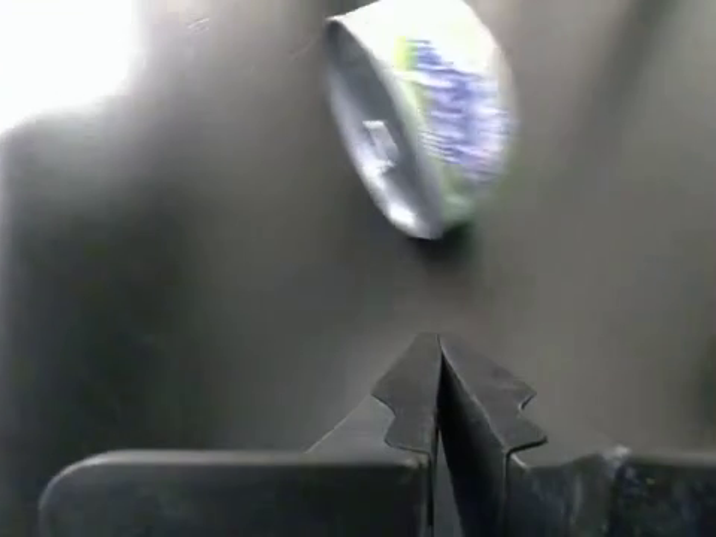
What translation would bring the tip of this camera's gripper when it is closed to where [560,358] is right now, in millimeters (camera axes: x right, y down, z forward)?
(62, 16, 79)

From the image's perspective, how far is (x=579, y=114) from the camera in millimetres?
229

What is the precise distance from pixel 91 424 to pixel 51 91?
18.1cm

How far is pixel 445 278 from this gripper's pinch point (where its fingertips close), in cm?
10.0

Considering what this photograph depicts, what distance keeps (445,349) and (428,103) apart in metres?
0.095

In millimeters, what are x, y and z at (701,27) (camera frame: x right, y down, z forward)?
(183, -128, 241)

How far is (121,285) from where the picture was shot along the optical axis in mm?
221

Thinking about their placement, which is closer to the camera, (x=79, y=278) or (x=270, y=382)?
(x=270, y=382)

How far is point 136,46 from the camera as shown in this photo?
27.7 cm

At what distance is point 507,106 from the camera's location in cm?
23.5

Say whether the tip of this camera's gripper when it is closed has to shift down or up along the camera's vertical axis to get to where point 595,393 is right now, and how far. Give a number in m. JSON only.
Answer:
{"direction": "down", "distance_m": 0.029}

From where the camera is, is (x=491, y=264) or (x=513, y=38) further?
(x=513, y=38)

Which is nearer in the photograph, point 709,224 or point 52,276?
point 709,224

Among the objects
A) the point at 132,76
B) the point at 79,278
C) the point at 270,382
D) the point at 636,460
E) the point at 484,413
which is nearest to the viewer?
the point at 636,460

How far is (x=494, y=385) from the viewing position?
0.075m

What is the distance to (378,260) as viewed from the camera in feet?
0.695

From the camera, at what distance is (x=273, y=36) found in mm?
269

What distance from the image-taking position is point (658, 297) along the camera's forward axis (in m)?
0.191

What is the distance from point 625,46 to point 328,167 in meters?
0.169

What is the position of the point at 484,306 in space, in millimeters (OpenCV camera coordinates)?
(53, 16, 199)

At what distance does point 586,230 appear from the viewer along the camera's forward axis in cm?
20.6

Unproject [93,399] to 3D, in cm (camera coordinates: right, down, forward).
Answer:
(-10.7, 5.3, 20.3)

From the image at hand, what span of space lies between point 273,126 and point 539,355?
0.167 m

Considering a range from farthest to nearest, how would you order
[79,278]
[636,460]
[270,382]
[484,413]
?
[79,278] → [270,382] → [484,413] → [636,460]

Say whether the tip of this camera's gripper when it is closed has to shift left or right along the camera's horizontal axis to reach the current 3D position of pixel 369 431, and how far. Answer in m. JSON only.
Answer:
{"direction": "left", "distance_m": 0.018}

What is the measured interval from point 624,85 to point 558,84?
3.3 cm

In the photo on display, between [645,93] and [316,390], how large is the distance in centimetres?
21.3
